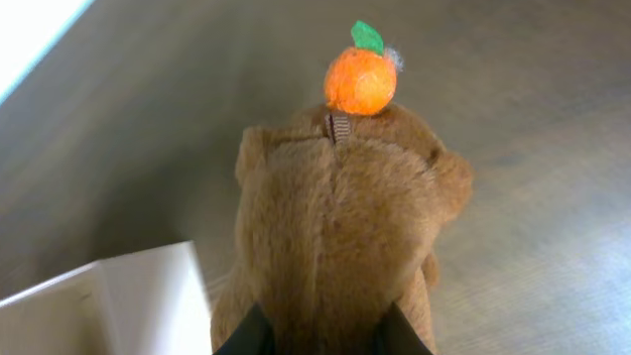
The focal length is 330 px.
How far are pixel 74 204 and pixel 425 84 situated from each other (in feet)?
1.442

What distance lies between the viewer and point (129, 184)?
1.239 feet

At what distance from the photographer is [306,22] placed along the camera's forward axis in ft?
0.980

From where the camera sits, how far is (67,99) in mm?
424

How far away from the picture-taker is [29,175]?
0.451 metres

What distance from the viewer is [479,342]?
24.4 cm

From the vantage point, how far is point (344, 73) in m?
0.092

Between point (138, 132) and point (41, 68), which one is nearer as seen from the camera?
point (138, 132)

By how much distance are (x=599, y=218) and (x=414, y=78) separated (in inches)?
6.34

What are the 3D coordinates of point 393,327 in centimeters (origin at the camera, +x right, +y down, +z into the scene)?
(1.6, 3.0, 6.5)

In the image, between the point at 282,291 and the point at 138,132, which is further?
the point at 138,132

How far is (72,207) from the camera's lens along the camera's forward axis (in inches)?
16.37

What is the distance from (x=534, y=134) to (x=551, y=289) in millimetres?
110

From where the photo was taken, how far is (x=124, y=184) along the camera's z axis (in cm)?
38.1

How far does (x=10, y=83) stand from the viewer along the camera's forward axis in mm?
473

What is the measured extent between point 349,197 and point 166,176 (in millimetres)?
327

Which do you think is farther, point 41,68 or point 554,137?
point 41,68

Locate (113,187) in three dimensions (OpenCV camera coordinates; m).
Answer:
(-0.241, 0.011, 0.388)

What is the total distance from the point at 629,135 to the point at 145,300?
0.391 metres

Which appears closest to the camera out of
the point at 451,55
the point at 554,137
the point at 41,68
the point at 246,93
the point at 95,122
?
the point at 554,137

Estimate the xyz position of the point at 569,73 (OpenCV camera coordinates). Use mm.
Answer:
(177, -73, 226)

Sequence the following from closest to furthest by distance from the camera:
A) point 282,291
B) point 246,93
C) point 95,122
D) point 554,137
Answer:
1. point 282,291
2. point 554,137
3. point 246,93
4. point 95,122

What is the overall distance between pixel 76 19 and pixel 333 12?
35.9 centimetres
